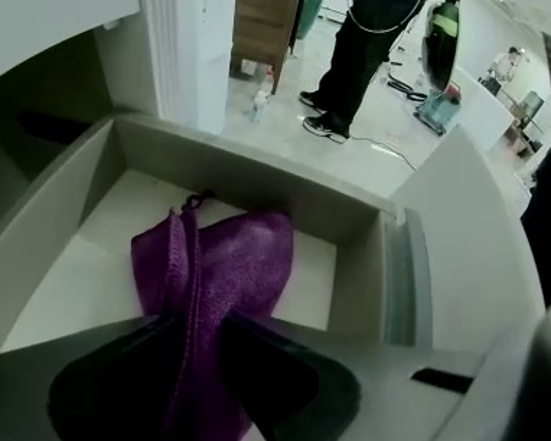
**Compare the depth of pixel (398,212) and the purple cloth at pixel (225,274); which is closer to the camera? Tell me briefly.**
The purple cloth at pixel (225,274) is closer to the camera.

**How far does the open drawer at pixel (247,165) lie from the point of view of this shot (centimetres)? Tell me briefly.**
Roughly 14.8 cm from the viewpoint.

**Depth to pixel (316,287), please. (in centimetres) Tell me briefly.**
It's roughly 17.2 cm from the lens.

